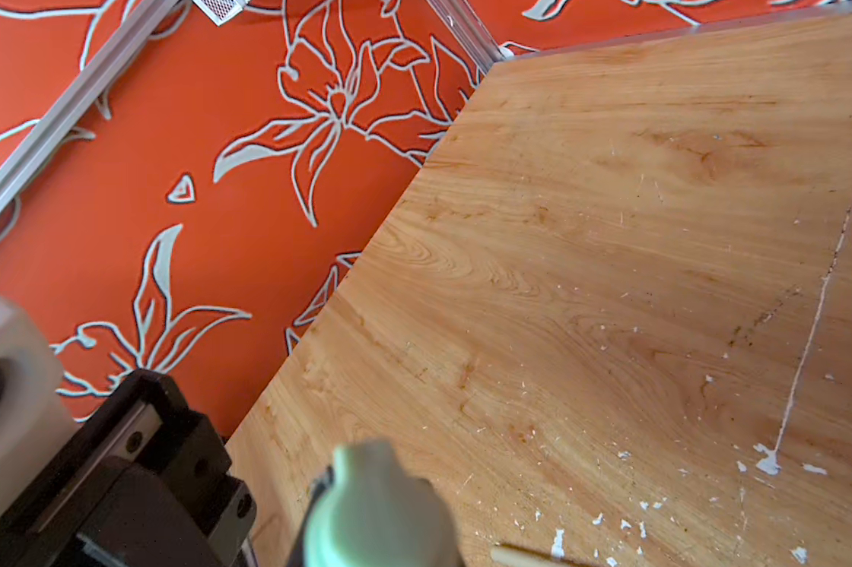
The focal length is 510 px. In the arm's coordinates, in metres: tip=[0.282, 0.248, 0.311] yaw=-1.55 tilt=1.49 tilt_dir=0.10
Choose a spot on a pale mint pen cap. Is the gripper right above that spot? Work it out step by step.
Pale mint pen cap: pixel (383, 565)
Going straight down, the gripper lands: below the picture
Offset right in the picture ≈ 0.023 m
Offset up in the picture ≈ -0.023 m (measured parallel to the ground, though from here the point appears above the landing spot)
Picture right, in the arm's axes = (cos(yaw), sin(yaw)) = (cos(-1.55), sin(-1.55)) = (0.021, -1.000)
Picture up, in the arm's axes = (-sin(yaw), cos(yaw)) = (1.000, 0.021)
Move = offset right × picture right + offset up × picture up = 0.023 × (0.021, -1.000) + (-0.023) × (1.000, 0.021) = (-0.023, -0.023) m
New position = tip + move = (0.282, 0.248) + (-0.023, -0.023) = (0.259, 0.225) m
Distance to move = √((-0.023)² + (-0.023)²) = 0.033 m
Lined up (within 0.02 m)? 0.033 ≥ 0.02, so no
